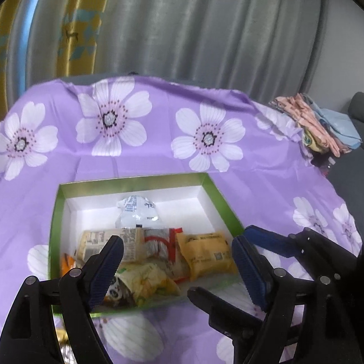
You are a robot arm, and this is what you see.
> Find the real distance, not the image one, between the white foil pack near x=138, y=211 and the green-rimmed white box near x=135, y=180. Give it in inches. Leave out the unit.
2.1
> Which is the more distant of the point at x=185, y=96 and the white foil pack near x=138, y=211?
point at x=185, y=96
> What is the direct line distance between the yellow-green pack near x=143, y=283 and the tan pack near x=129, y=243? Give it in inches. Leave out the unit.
2.3
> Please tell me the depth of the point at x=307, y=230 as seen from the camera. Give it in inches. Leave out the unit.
5.1
